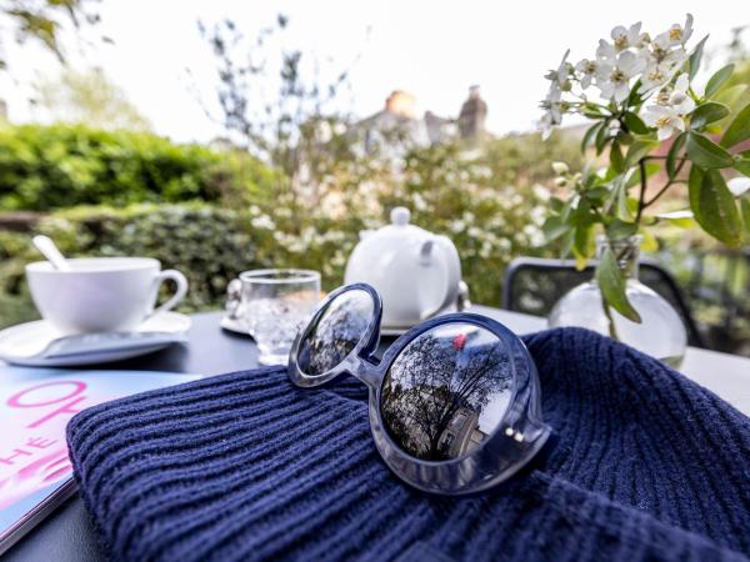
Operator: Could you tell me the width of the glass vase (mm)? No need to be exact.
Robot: 88 mm
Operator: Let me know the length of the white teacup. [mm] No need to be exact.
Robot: 130 mm
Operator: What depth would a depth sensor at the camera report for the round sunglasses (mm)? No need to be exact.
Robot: 232 mm
